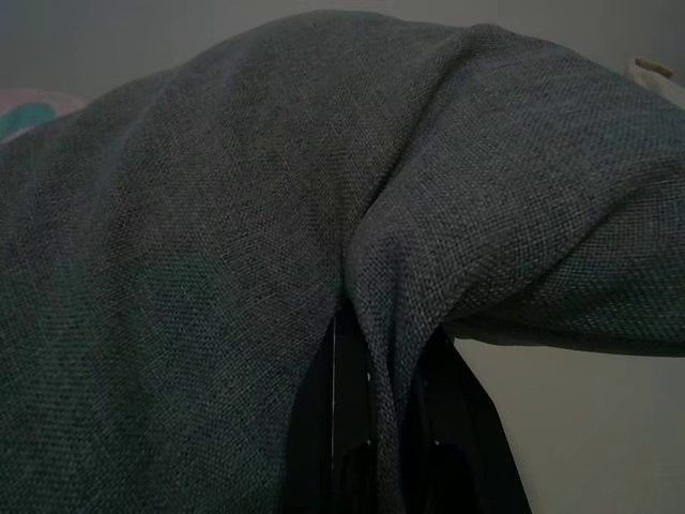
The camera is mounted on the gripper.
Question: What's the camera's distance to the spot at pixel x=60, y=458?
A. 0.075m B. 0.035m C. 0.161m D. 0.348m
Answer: A.

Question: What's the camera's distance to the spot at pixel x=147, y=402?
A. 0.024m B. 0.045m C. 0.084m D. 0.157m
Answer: C.

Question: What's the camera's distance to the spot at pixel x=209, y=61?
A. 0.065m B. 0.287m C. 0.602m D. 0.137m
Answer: D.

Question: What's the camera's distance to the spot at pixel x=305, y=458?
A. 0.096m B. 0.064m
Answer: B.

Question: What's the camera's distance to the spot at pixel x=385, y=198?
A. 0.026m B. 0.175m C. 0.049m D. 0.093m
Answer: D.

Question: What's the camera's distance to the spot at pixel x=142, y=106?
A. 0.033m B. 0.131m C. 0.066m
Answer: B.

